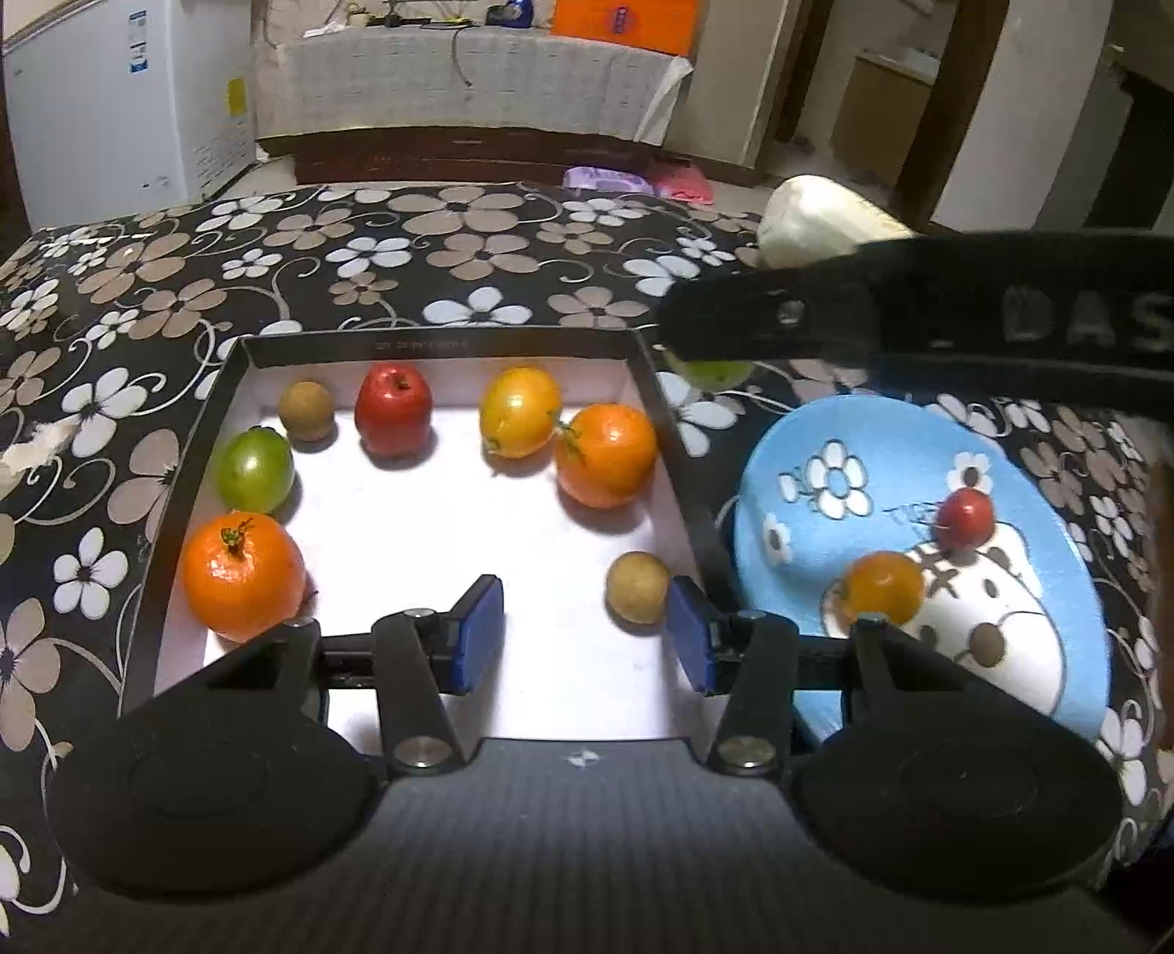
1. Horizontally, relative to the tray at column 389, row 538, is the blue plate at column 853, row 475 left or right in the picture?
Right.
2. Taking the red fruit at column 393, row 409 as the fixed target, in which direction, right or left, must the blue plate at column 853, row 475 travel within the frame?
Left.
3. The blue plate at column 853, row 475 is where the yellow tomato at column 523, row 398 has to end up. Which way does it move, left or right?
Right.
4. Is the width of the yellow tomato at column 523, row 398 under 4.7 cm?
Yes.
